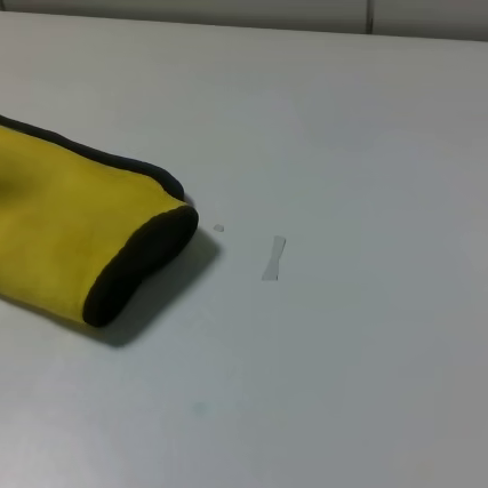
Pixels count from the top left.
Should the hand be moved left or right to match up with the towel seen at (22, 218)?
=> Left
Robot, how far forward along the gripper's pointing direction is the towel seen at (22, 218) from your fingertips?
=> 33.7cm
